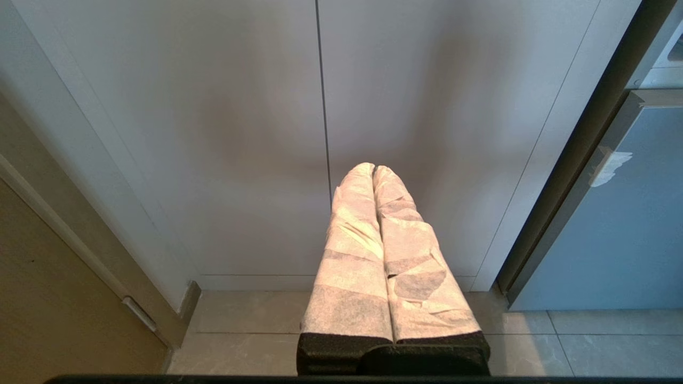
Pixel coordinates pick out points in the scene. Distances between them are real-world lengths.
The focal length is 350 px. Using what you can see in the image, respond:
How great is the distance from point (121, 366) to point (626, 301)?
147.8cm

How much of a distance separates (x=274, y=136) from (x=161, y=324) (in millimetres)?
685

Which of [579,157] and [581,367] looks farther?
[581,367]

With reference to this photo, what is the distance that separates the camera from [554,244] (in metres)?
0.89

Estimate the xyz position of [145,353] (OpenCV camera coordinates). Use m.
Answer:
(-0.546, 0.452, 0.970)

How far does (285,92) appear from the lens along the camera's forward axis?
69.2cm

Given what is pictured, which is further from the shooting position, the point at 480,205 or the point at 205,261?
the point at 205,261

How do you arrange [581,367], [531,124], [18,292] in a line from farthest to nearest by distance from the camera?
1. [581,367]
2. [531,124]
3. [18,292]

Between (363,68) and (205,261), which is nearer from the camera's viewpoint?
(363,68)

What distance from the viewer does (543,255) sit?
0.94 meters

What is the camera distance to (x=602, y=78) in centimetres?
69.5

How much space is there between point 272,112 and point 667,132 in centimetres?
75.1

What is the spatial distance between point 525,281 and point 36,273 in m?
1.18

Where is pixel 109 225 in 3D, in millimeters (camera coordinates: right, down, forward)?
(-531, 78, 799)

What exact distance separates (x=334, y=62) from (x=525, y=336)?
1.03 m

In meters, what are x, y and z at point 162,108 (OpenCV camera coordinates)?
(-0.365, -0.171, 0.717)

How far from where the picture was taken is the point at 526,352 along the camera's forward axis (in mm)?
1078

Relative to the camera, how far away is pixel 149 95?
0.70 m

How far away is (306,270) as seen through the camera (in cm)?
115.6

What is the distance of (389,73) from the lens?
0.66 meters

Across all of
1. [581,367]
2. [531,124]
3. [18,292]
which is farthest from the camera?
[581,367]

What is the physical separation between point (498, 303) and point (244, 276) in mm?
873

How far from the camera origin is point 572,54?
2.059 ft
